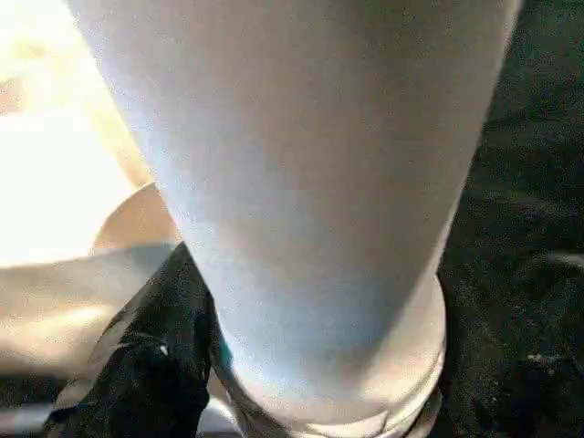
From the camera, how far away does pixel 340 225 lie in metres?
0.047

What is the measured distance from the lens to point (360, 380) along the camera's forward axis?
70 mm

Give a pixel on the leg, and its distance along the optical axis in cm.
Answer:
[311,182], 4.4 cm

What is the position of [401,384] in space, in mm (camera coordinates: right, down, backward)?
(22, 33, -73)

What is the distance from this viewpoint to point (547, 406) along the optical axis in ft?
0.184

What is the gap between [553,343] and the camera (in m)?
0.059

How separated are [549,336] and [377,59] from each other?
0.184ft

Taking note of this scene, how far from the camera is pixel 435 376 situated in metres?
0.074

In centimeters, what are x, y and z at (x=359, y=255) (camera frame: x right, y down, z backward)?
(0.9, 0.5, -5.1)

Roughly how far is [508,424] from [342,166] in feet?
0.172

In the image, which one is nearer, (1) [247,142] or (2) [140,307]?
(1) [247,142]

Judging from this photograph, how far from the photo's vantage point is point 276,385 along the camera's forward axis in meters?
0.074

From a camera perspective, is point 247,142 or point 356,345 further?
point 356,345

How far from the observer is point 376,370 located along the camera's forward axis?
0.228ft

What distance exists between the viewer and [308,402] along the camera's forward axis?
0.243ft

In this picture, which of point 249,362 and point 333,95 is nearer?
point 333,95

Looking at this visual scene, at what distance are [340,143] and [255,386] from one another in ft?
0.191

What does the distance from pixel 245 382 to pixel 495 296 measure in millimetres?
55
